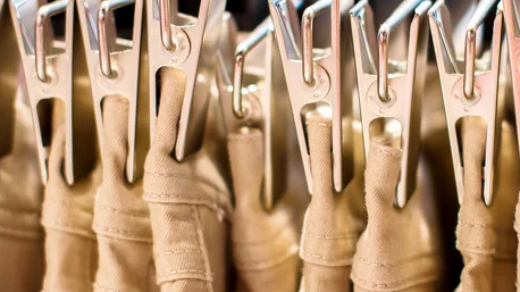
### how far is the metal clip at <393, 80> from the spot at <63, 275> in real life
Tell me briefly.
Somewhere around 11.3 cm.

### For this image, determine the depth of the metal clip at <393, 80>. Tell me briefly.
Depth: 29.2 cm.

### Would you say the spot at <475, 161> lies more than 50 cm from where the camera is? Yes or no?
no

